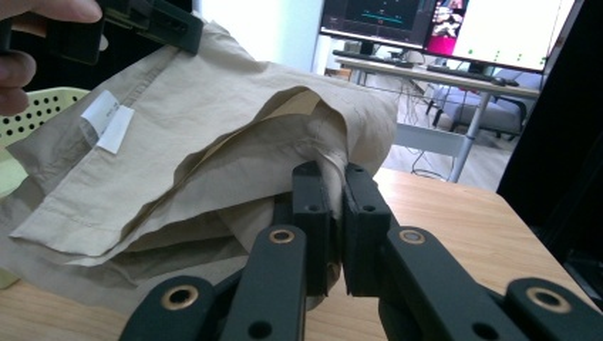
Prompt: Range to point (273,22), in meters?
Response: 1.729

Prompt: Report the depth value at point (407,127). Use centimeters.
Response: 197.2

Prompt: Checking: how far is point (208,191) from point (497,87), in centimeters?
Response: 163.6

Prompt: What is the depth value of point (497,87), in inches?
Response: 55.2

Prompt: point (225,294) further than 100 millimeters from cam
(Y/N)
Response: N

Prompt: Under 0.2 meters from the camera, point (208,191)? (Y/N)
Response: Y

